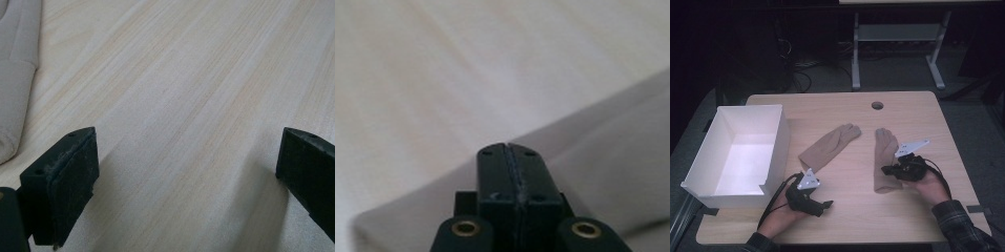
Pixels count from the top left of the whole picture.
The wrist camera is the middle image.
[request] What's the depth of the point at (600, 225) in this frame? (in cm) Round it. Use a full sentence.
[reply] In this image, the depth of the point at (600, 225) is roughly 7 centimetres.
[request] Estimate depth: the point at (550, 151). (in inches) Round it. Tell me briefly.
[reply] The depth of the point at (550, 151) is 6 inches.
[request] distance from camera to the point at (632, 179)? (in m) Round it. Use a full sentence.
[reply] The distance between the lens and the point at (632, 179) is 0.13 metres.
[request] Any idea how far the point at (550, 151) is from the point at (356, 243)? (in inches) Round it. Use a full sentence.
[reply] From the point at (550, 151) to the point at (356, 243) it is 3 inches.
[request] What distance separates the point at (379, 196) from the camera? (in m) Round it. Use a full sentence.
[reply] In camera coordinates, the point at (379, 196) has a depth of 0.14 metres.
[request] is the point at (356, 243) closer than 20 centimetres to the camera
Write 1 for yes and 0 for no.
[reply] 1
